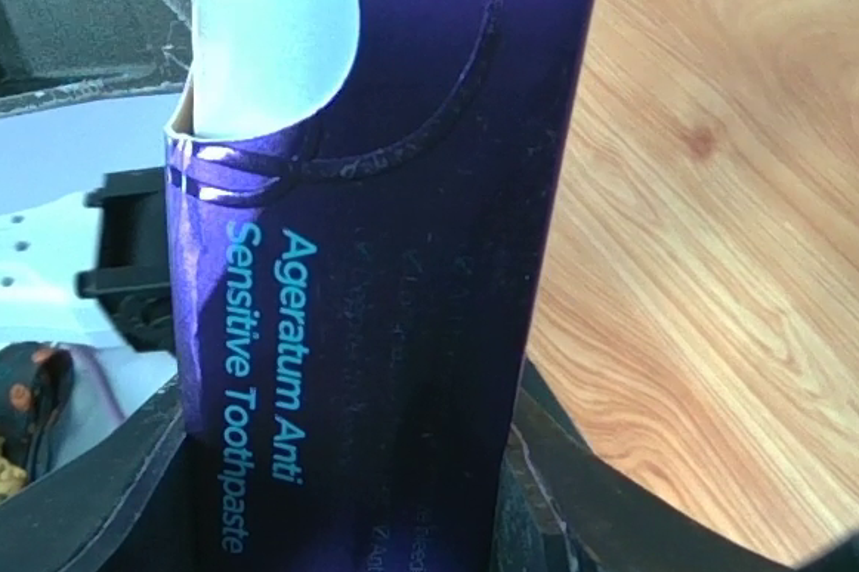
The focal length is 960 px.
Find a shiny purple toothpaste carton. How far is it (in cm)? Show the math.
Position in the image: (364, 219)
Opposite edges: (169, 179), (542, 250)
Span in the image = √((542 − 169)² + (250 − 179)²) = 380 px
Physical span ≈ 3.7 cm
Depth = focal length × physical span ÷ span in the image = 960 × 3.7 ÷ 380 = 9.3 cm
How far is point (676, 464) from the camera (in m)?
0.347
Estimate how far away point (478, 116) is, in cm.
8.6
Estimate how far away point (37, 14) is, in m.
0.155
